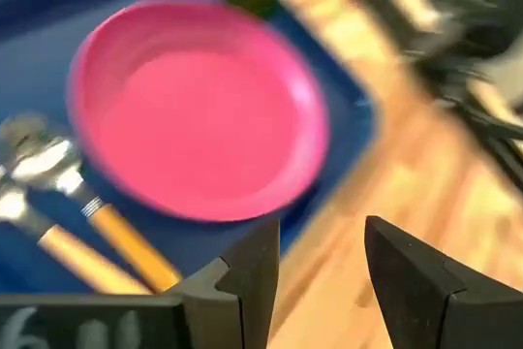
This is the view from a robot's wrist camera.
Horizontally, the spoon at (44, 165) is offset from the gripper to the left.
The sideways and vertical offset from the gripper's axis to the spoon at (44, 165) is 22.6 cm left and 2.5 cm down.
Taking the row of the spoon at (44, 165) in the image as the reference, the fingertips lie below it.
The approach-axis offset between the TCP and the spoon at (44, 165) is 15.3 cm.
